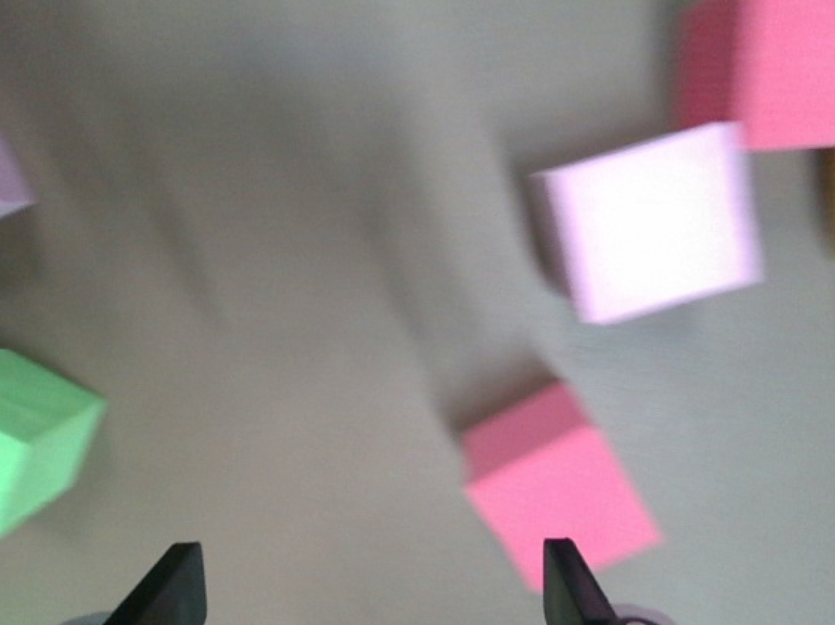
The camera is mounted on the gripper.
the pink cube near (x=782, y=58) alignment move from the tool axis - right by 0.137 m, up by 0.150 m
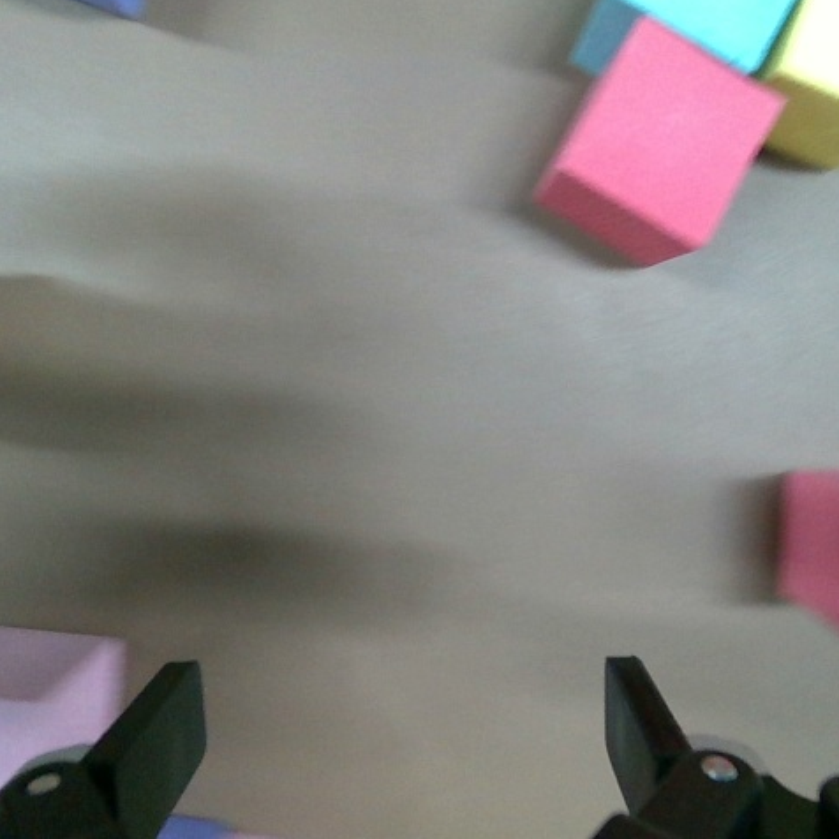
the blue cube near (x=735, y=27) alignment move from the tool axis - right by 0.110 m, up by 0.186 m
